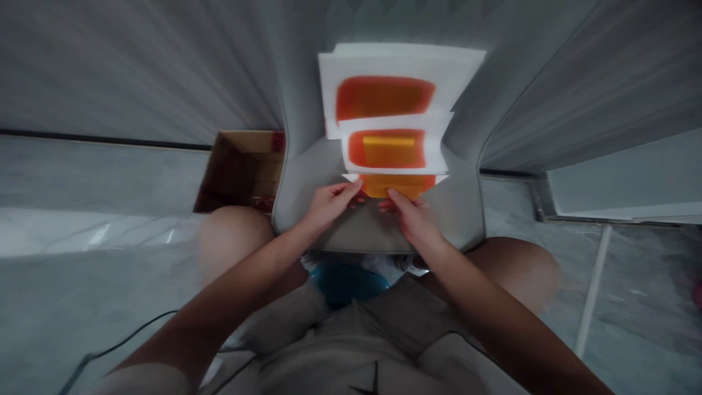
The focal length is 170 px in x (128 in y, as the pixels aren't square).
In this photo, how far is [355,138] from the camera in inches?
15.63

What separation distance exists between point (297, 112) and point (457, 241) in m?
0.474

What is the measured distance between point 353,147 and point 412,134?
142 millimetres

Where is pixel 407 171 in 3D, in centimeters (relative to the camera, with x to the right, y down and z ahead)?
(13.3, -7.7, 38.7)

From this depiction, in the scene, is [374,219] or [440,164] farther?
[440,164]

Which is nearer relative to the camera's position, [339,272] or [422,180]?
[422,180]

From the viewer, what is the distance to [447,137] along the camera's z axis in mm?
390

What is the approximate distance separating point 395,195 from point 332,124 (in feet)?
0.847

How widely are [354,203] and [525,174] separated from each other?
115.6 centimetres

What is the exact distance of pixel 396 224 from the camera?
34.4cm

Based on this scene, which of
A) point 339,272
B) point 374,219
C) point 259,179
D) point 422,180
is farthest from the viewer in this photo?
point 259,179

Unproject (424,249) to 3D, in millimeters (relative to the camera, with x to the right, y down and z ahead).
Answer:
(119, 108, 270)

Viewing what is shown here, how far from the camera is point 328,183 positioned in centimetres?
38.4

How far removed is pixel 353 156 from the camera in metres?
0.392

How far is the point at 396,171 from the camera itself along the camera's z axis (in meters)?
0.380

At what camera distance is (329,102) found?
327mm

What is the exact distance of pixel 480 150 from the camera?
38.5 cm

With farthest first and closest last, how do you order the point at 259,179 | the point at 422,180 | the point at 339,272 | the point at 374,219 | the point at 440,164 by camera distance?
the point at 259,179
the point at 339,272
the point at 440,164
the point at 374,219
the point at 422,180

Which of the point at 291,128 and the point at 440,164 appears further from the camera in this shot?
the point at 440,164

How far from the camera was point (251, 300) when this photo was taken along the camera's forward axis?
0.825ft

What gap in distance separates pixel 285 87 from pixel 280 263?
38.6 centimetres

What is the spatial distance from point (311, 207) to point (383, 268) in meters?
0.644

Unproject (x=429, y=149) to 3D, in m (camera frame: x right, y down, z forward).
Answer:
(0.190, -0.150, 0.405)
